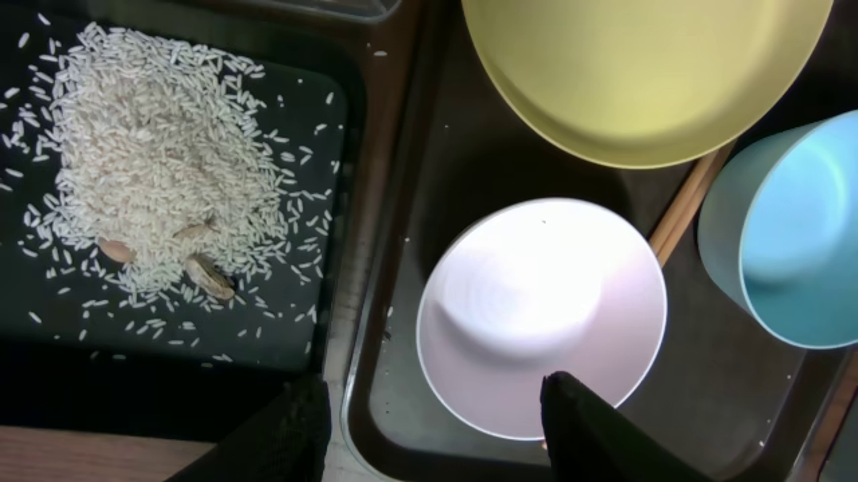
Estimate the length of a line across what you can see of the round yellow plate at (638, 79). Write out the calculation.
Physical span ~ 15.1 cm
Opposite edges: (495, 84), (790, 84)
Span in pixels = 790 - 495 = 295 px
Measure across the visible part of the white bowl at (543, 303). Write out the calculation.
Physical span ~ 11.9 cm
Opposite edges: (421, 367), (659, 265)
Span in pixels = sqrt((659 - 421)**2 + (367 - 265)**2) = 259 px
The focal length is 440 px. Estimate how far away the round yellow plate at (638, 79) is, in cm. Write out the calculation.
Depth = focal length * physical span / span in pixels = 440 * 15.1 / 295 = 22.5 cm
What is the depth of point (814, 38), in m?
0.212
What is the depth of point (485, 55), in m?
0.205
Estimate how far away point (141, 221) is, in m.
0.207
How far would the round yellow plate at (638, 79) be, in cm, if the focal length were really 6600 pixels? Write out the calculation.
Depth = focal length * physical span / span in pixels = 6600 * 15.1 / 295 = 337.8 cm
